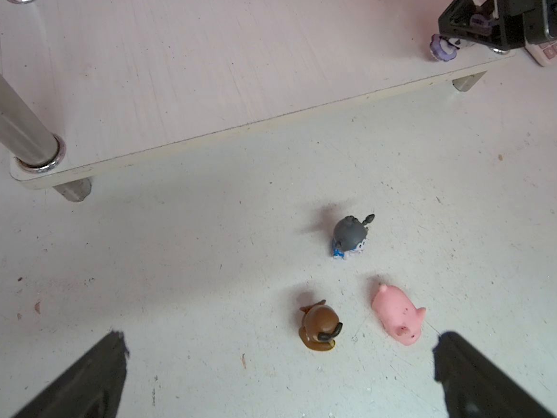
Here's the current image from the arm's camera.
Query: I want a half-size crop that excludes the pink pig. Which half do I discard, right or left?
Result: Right.
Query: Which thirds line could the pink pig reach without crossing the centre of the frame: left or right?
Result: Right.
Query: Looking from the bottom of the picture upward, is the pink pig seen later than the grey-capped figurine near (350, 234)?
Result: No.
